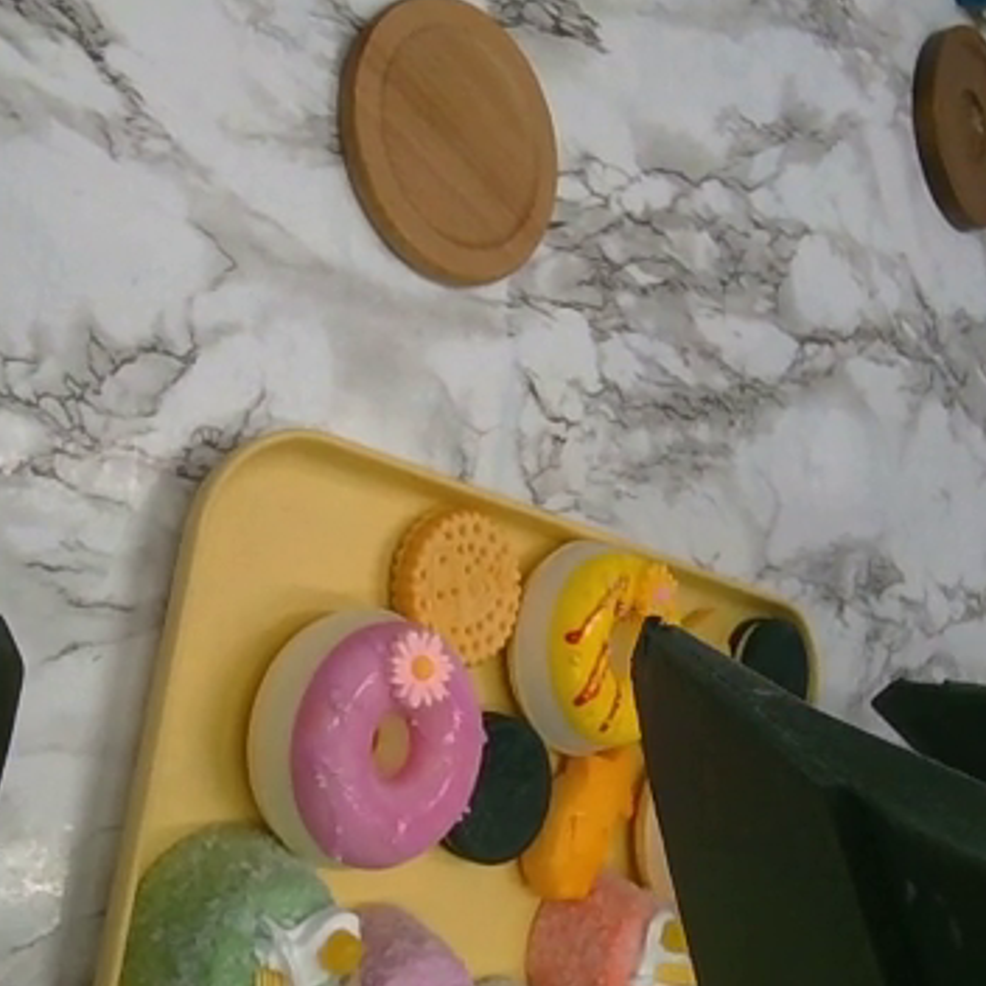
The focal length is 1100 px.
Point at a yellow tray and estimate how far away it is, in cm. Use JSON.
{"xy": [295, 525], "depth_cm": 30.2}
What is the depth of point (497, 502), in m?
0.340
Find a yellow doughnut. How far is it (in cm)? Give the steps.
Pixel: (589, 595)
Edge pixels: (553, 746), (618, 549)
Apparent size = √((618 - 553)² + (746 - 549)²) = 207 px
Actual size ≈ 6.6 cm
Depth = focal length × actual size / apparent size = 1100 × 6.6 / 207 = 35.1 cm
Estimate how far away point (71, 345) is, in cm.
26.5
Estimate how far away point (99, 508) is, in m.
0.269
